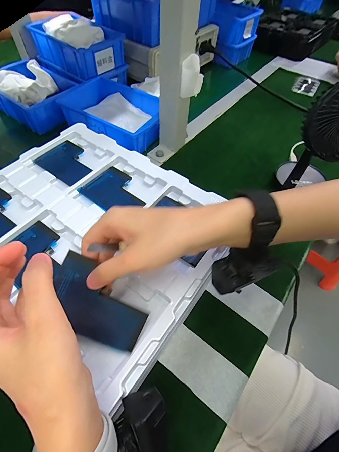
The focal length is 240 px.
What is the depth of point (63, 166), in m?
0.367
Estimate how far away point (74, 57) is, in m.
0.544
